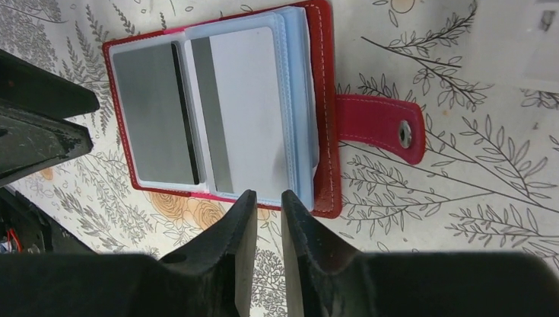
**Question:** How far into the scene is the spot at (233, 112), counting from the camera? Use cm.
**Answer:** Approximately 17.2 cm.

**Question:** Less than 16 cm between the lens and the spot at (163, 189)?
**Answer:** nope

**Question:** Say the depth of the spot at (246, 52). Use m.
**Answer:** It's roughly 0.157 m from the lens.

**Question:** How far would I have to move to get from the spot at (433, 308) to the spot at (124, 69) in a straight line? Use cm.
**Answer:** Roughly 21.9 cm.

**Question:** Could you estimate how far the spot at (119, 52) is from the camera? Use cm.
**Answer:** Somewhere near 20.3 cm.

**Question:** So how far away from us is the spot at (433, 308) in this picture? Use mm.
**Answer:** About 31 mm.

